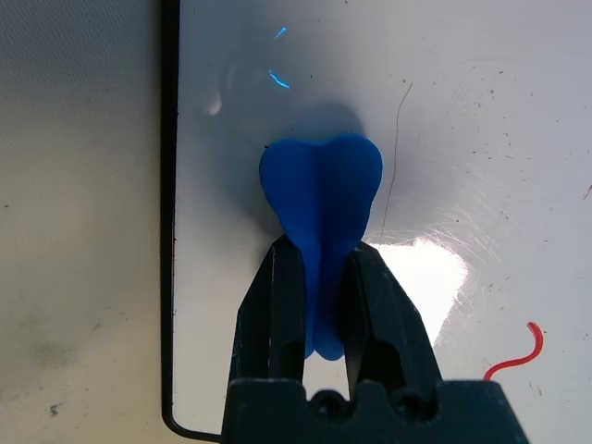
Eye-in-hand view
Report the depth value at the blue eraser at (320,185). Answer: ~10.4 cm
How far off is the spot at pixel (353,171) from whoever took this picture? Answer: ~10.1 cm
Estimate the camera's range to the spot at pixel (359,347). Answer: ~8.8 cm
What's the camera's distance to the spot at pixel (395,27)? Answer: ~10.9 cm
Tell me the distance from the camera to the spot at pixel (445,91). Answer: ~11.5 cm
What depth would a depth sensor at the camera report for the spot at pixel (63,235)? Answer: ~11.3 cm
